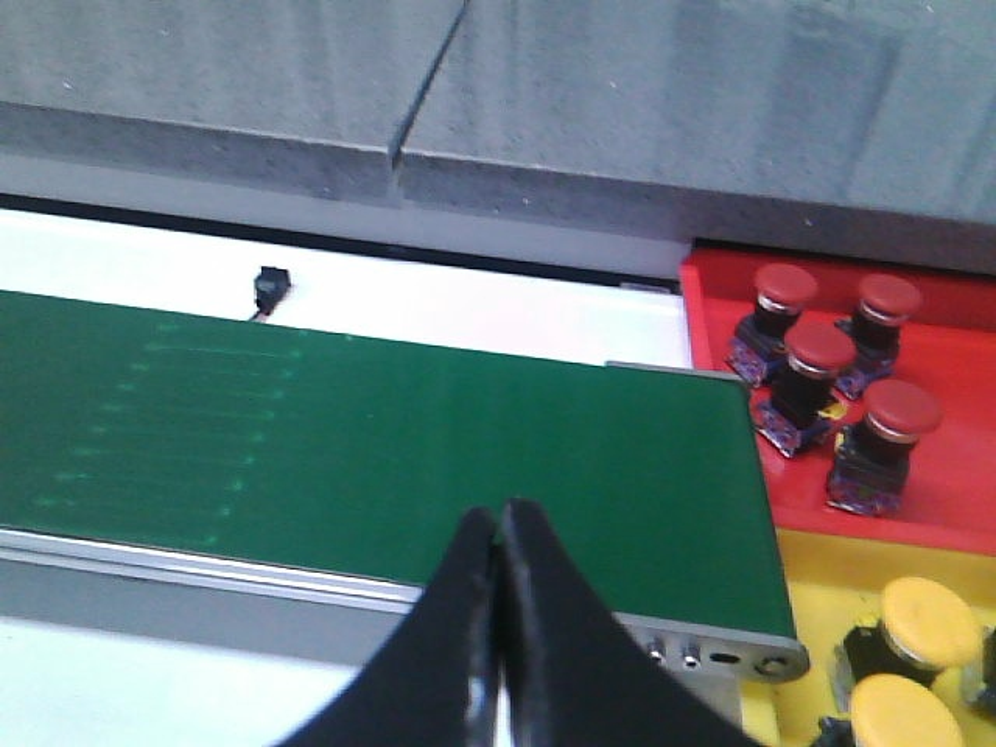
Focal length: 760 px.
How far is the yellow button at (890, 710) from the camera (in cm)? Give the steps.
Real span: about 3.5 cm
Edge pixels: (852, 710), (948, 710)
Span in the image = 948 - 852 = 96 px
Distance = focal length * real span / span in the image = 760 * 3.5 / 96 = 27.7 cm
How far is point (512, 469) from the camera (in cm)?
35.8
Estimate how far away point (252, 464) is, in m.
0.349
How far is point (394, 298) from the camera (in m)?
0.567
